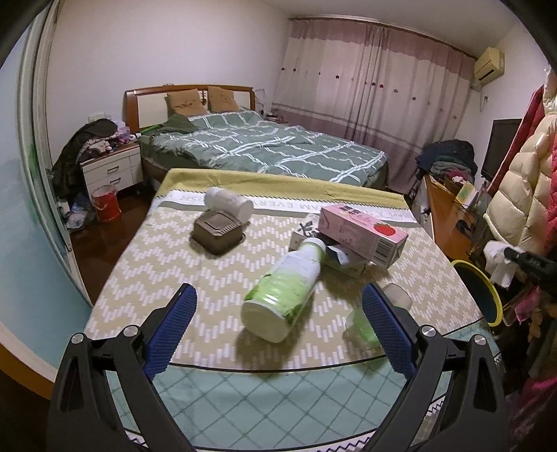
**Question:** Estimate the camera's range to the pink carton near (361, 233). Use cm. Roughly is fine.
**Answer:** 26

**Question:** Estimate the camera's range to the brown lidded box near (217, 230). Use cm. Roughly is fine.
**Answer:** 30

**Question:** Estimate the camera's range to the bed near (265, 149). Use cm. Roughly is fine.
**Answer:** 139

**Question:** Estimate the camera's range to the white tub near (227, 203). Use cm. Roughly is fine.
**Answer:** 35

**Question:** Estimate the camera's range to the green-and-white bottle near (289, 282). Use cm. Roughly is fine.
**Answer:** 20

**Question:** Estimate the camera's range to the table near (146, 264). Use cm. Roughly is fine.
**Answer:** 26

